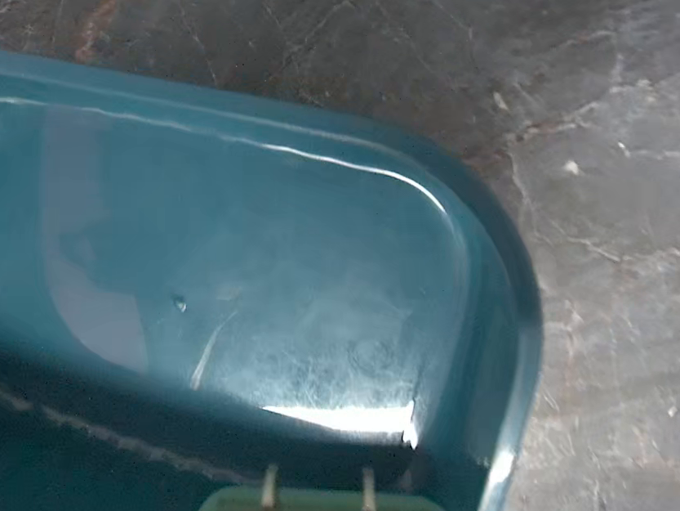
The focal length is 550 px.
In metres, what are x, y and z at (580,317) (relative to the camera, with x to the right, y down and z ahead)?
(0.080, 0.020, 0.189)

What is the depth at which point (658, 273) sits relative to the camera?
181 millimetres

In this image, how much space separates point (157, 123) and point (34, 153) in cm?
6.1

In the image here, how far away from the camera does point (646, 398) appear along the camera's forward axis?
0.190m

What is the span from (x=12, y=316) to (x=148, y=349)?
69 mm

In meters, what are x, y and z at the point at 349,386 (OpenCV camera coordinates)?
(0.003, 0.048, 0.211)

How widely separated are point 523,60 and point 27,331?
0.741 ft

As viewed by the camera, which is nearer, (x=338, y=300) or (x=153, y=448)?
(x=338, y=300)

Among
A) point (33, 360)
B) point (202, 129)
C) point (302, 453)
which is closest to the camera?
point (202, 129)

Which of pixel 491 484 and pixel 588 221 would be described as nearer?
pixel 491 484

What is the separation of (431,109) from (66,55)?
5.40 inches

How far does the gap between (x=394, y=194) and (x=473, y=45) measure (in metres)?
0.049

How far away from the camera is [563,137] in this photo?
0.178 m

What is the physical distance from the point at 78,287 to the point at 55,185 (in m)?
0.041

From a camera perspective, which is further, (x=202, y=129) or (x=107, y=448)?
(x=107, y=448)

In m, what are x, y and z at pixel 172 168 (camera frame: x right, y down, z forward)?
(-0.064, -0.030, 0.207)

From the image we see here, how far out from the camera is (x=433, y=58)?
0.593ft

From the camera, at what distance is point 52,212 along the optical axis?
0.733ft

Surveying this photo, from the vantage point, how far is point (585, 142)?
17.7cm

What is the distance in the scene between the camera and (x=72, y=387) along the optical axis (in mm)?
242

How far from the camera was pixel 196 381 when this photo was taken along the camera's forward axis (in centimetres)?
22.6

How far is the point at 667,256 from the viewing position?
179 mm

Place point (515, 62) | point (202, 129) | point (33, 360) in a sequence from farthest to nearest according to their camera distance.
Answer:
point (33, 360)
point (202, 129)
point (515, 62)
